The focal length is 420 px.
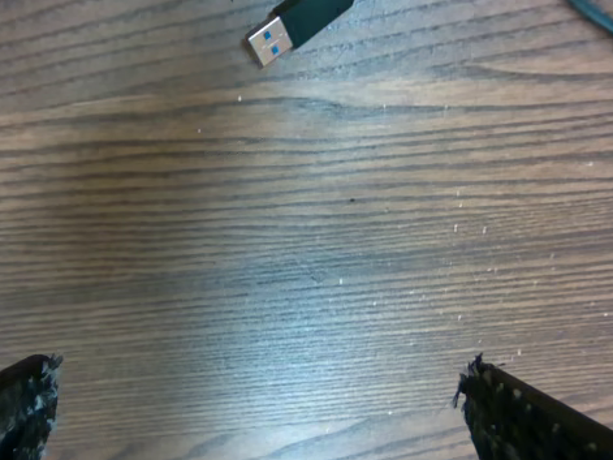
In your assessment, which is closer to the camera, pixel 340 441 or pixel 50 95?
pixel 50 95

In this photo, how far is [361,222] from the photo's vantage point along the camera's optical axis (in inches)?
7.10

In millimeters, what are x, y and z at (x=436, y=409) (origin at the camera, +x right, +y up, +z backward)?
(66, -92, -220)

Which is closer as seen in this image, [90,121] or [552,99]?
[90,121]

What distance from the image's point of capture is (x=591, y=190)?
0.189 metres

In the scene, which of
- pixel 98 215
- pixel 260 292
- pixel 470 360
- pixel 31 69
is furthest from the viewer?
pixel 470 360

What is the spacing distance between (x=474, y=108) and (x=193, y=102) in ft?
0.355

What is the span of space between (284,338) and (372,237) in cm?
6.1

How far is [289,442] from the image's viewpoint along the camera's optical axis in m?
0.217

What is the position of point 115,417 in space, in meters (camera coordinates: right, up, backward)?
(-0.094, -0.092, -0.198)

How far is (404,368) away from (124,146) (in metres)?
0.162

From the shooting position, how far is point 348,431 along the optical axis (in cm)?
21.9

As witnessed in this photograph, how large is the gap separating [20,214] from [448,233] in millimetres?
178

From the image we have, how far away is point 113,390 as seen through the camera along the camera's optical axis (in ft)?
0.634

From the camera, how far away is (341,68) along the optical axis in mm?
159

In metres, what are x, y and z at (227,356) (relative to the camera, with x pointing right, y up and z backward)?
(-0.037, -0.059, -0.194)

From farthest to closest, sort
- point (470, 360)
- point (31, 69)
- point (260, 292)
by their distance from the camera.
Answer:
point (470, 360)
point (260, 292)
point (31, 69)

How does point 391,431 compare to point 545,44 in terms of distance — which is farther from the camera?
point 391,431

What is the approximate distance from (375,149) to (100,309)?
0.445 feet

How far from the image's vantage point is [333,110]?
0.163 m

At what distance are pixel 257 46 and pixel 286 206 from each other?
0.202 ft

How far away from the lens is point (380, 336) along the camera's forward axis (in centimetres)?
20.1

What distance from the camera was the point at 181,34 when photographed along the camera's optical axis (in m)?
0.147
